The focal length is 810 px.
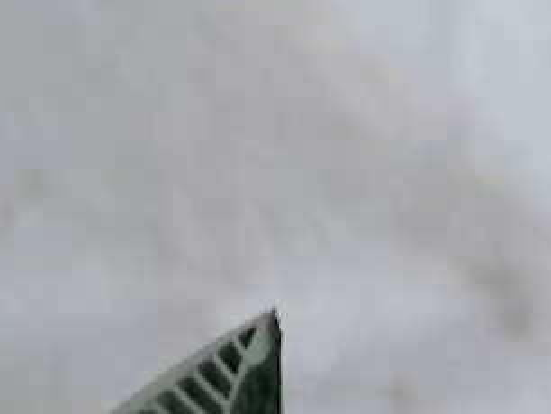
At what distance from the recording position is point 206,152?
13.2 centimetres

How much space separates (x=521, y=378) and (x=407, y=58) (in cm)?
5.7

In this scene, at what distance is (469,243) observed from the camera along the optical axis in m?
0.131

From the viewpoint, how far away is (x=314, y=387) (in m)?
0.139

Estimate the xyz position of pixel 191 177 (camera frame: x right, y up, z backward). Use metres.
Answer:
(-0.014, 0.005, -0.133)

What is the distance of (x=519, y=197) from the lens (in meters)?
0.128

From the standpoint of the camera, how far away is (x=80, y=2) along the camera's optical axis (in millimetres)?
129

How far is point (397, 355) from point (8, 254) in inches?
2.65

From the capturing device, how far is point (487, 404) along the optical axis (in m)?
0.136

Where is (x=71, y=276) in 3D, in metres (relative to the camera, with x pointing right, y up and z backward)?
(-0.034, -0.012, -0.139)

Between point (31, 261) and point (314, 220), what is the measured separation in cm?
4.8

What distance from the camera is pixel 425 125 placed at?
0.127 metres

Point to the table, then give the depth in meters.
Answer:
(204,35), 0.128 meters

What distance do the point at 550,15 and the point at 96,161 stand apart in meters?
0.075

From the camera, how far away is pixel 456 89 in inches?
4.93
